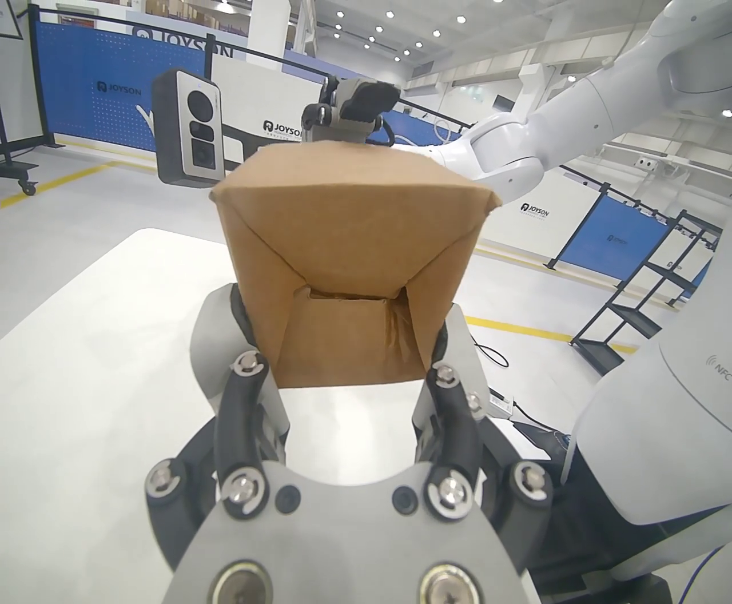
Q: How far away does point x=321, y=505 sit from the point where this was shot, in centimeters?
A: 6
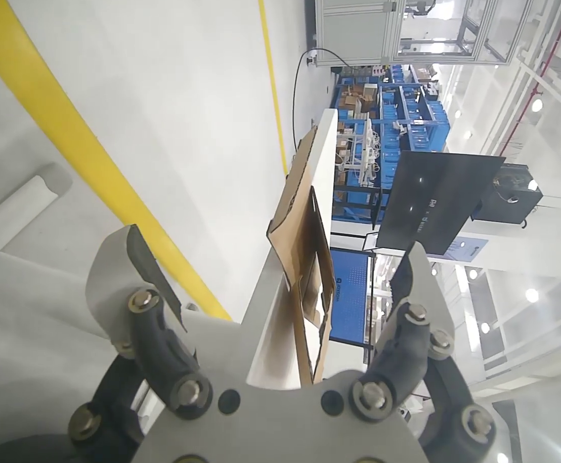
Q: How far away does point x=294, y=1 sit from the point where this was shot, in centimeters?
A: 198
